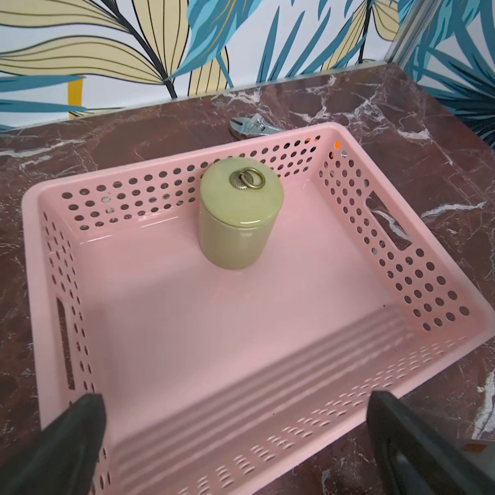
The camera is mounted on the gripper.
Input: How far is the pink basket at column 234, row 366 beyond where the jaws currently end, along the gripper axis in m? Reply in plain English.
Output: About 0.126 metres.
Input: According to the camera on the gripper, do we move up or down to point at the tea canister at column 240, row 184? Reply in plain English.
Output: Up.
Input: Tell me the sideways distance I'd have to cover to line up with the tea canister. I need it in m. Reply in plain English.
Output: From here, 0.004 metres right.
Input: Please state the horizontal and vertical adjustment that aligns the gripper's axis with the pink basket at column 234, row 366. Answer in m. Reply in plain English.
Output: Move 0.001 metres left and 0.129 metres down.
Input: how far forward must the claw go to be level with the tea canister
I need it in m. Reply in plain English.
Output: 0.182 metres along the approach axis.
